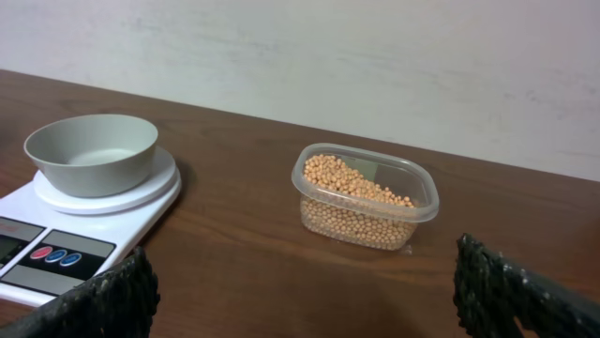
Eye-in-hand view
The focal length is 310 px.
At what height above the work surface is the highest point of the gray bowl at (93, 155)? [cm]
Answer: The top of the gray bowl at (93, 155) is 8.5 cm above the work surface.
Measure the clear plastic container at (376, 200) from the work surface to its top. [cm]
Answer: The clear plastic container at (376, 200) stands 7.5 cm high.
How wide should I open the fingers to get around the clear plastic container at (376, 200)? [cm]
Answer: The true width of the clear plastic container at (376, 200) is 14.9 cm.
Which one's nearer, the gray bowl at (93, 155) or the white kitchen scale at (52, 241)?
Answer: From the camera's viewpoint, the closer of the gray bowl at (93, 155) and the white kitchen scale at (52, 241) is the white kitchen scale.
